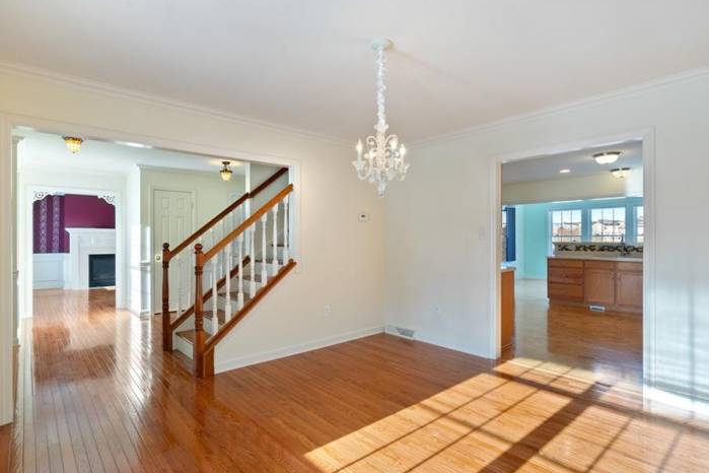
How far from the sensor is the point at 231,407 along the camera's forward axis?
115 inches

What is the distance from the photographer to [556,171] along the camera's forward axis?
7.06 metres

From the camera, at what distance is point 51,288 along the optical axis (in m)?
9.29

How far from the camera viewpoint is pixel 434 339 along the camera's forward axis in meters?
4.79

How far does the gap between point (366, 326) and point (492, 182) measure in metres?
2.50

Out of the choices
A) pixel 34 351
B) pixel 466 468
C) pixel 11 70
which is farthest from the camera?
pixel 34 351

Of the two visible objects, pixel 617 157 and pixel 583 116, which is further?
pixel 617 157

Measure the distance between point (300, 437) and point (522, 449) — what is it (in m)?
1.47

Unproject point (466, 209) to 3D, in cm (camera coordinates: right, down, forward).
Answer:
(133, -32, 449)

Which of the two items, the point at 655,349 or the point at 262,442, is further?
the point at 655,349

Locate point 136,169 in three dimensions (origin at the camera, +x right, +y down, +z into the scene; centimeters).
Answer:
(-385, -118, 634)

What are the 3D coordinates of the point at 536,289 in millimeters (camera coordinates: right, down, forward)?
(4657, 1382, 9695)

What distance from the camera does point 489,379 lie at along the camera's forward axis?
11.9 ft

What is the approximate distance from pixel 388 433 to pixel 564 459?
1.09m

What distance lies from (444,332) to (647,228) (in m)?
2.36

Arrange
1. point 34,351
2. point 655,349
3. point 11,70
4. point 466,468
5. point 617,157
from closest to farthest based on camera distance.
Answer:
1. point 466,468
2. point 11,70
3. point 655,349
4. point 34,351
5. point 617,157

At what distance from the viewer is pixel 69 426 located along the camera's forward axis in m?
2.57

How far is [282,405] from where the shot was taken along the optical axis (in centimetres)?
300

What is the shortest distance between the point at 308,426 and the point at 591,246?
7654 mm

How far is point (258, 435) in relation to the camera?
2.52 m

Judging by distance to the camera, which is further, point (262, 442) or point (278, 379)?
point (278, 379)

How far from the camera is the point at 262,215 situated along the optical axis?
13.3ft

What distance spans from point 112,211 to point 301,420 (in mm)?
9857
